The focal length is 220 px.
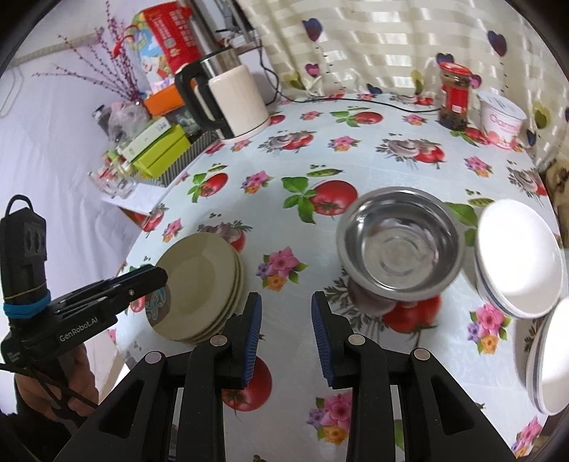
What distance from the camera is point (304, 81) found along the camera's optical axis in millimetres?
492

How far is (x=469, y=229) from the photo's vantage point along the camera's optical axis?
0.628ft

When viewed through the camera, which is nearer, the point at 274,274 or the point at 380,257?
the point at 380,257

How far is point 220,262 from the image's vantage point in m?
0.254

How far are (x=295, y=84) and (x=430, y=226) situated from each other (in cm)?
52.5

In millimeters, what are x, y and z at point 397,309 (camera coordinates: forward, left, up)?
(183, -109, -65)

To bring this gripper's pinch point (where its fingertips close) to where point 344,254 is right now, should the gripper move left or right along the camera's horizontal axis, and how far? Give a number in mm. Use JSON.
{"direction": "right", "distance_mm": 53}

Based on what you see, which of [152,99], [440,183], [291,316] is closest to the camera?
[291,316]

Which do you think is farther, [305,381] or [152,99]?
[152,99]

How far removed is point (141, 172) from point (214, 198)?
0.461 m

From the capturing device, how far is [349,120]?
40.1 centimetres

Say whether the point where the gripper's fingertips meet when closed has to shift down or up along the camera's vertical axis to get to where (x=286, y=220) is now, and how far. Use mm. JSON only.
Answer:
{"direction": "up", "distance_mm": 65}

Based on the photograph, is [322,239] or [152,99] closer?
[322,239]

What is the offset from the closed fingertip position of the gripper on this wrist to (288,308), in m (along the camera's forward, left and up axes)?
(0.093, -0.004, -0.034)

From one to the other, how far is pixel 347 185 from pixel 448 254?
17.0cm

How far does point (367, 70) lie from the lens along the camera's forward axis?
0.379 m

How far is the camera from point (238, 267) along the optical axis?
0.823 feet

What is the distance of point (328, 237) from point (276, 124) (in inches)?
14.71

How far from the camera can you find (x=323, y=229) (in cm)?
26.4

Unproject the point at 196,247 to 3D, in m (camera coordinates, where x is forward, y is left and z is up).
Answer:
(0.282, 0.118, -0.008)

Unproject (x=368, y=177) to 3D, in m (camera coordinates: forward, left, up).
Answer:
(0.288, -0.121, 0.092)

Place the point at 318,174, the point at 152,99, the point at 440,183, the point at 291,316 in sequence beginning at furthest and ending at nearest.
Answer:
the point at 152,99
the point at 318,174
the point at 440,183
the point at 291,316

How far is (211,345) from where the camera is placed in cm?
7.4

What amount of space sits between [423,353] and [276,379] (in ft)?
0.526

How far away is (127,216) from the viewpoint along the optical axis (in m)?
0.974

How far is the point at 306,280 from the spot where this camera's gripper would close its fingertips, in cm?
10.7

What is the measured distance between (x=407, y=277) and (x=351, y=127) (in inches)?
12.66
